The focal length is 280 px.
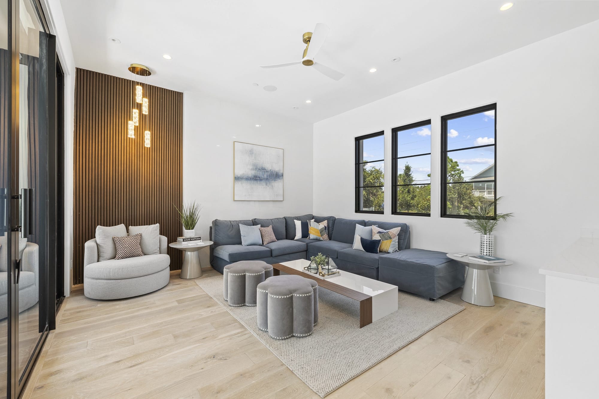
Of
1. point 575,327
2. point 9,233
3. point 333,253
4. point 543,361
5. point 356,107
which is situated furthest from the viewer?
point 356,107

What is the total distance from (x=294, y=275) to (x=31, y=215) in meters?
2.19

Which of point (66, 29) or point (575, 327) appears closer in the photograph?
point (575, 327)

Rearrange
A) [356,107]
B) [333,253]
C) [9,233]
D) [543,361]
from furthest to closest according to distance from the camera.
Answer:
[356,107], [333,253], [543,361], [9,233]

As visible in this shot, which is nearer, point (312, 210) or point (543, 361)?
point (543, 361)

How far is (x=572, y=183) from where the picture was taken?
289 centimetres

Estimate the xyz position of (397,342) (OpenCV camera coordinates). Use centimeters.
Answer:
(83, 121, 232)

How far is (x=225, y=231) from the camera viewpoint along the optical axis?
4641 mm

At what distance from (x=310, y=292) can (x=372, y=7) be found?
265cm

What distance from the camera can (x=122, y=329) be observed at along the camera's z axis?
255 centimetres

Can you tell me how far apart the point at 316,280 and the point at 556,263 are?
218 centimetres

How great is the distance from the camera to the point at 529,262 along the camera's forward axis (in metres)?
3.19

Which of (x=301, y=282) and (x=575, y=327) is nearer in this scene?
(x=575, y=327)

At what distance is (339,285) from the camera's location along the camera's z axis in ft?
9.47

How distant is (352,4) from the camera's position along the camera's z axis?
8.16ft

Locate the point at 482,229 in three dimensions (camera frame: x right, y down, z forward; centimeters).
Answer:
(228, 38, 344)

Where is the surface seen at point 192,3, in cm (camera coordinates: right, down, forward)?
(-97, -177, 248)

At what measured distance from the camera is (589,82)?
281 centimetres

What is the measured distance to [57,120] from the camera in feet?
10.2

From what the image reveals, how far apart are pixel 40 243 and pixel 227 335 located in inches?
67.5

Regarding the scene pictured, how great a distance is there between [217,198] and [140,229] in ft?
4.53

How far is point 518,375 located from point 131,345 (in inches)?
115

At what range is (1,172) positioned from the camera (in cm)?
139
